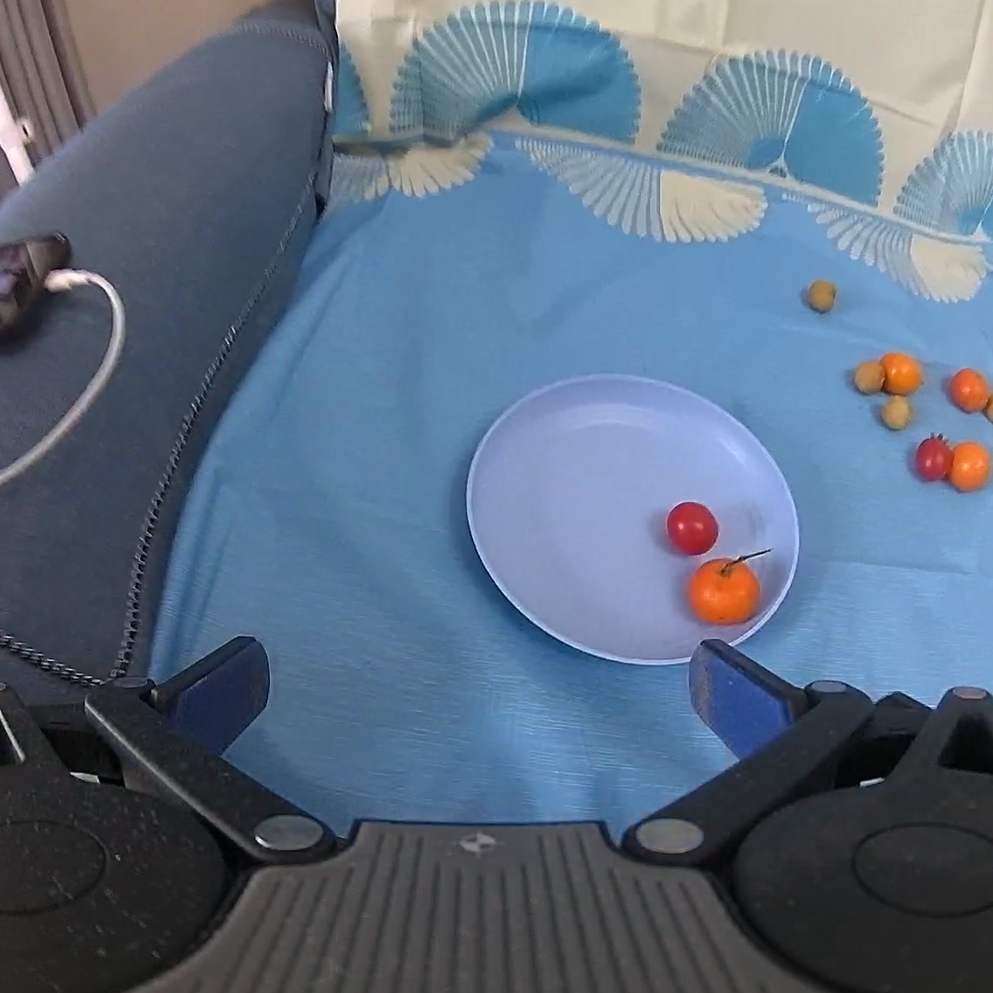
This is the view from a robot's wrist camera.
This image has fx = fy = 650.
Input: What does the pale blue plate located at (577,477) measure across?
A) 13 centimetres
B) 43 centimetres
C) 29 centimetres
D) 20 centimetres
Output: D) 20 centimetres
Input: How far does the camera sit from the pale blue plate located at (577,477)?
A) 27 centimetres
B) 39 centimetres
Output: B) 39 centimetres
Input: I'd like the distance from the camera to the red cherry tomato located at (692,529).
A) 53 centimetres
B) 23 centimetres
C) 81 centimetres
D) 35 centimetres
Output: D) 35 centimetres
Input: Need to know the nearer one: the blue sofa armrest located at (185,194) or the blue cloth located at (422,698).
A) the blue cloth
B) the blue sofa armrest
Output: A) the blue cloth
